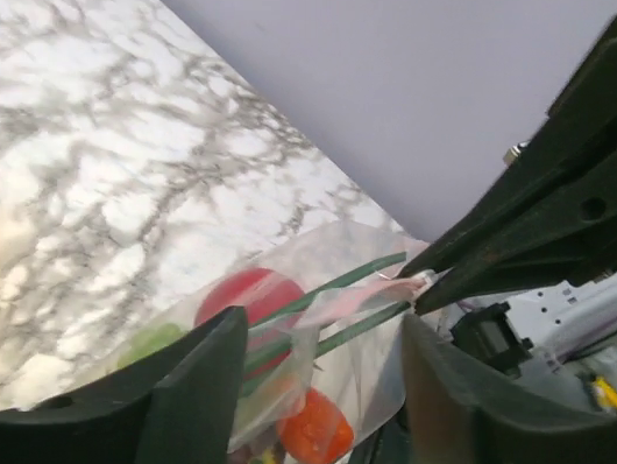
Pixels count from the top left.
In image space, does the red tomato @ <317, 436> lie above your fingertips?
No.
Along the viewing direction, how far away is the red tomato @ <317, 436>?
~0.236 meters.
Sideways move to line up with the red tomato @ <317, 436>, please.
0.005 meters left.
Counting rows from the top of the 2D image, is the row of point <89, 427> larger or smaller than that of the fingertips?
Larger.
